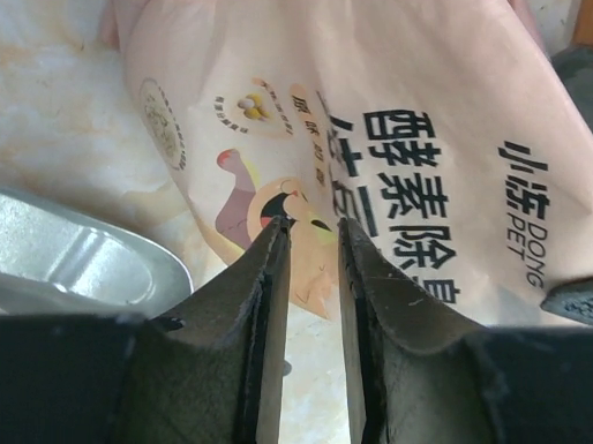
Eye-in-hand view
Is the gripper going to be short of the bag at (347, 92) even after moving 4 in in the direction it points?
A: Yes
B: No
B
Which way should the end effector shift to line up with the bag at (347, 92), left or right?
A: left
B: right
B
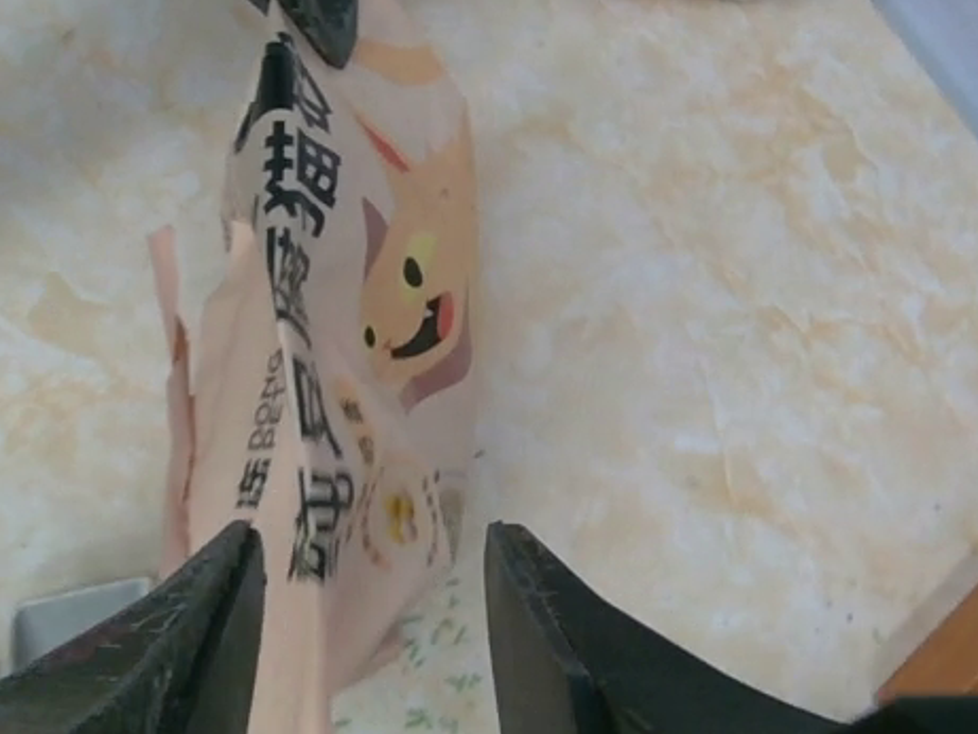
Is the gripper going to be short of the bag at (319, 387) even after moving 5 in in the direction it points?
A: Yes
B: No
B
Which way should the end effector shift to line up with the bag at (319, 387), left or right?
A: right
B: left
B
